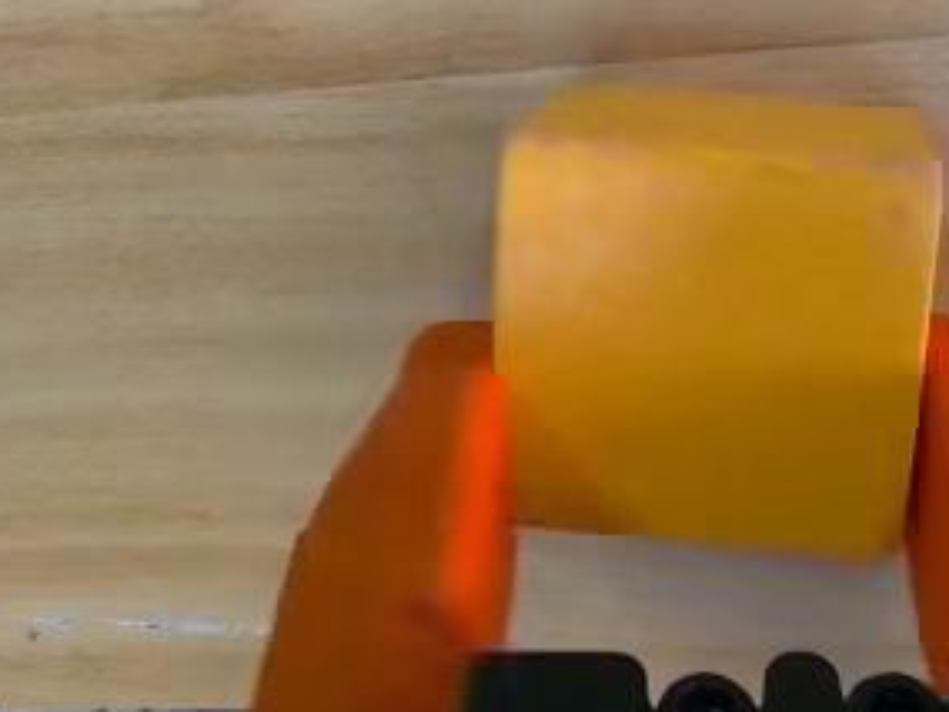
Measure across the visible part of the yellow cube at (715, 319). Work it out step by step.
Actual size ≈ 4.1 cm
Edge pixels: (495, 302), (925, 337)
Size in the image = √((925 - 495)² + (337 - 302)²) = 431 px
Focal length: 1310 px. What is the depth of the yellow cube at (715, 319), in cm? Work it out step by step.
Depth = focal length · actual size / size in the image = 1310 · 4.1 / 431 = 12.5 cm
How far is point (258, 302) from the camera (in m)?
0.170
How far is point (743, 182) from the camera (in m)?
0.120
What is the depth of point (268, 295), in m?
0.170
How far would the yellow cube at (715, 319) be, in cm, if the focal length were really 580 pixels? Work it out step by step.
Depth = focal length · actual size / size in the image = 580 · 4.1 / 431 = 5.5 cm
